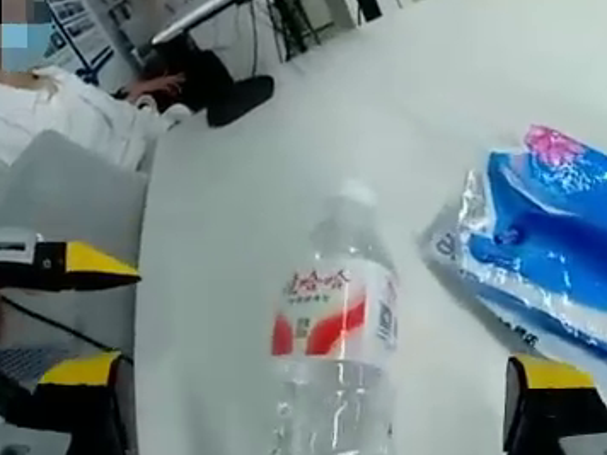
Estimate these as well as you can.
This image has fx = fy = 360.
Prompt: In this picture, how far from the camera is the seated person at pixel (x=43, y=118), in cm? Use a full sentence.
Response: Looking through the camera, the seated person at pixel (x=43, y=118) is about 56.5 centimeters away.

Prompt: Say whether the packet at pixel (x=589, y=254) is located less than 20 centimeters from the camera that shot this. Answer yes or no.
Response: yes

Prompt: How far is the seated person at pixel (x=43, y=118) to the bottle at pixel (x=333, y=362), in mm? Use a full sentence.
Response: Between the seated person at pixel (x=43, y=118) and the bottle at pixel (x=333, y=362), the distance is 742 millimeters.

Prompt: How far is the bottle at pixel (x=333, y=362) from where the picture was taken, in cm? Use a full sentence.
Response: Seen from the camera, the bottle at pixel (x=333, y=362) lies at a depth of 13.0 centimeters.

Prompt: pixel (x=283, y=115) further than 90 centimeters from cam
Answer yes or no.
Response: no

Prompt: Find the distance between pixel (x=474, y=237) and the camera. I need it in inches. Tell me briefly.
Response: Along the camera's viewing axis, pixel (x=474, y=237) is 6.4 inches out.

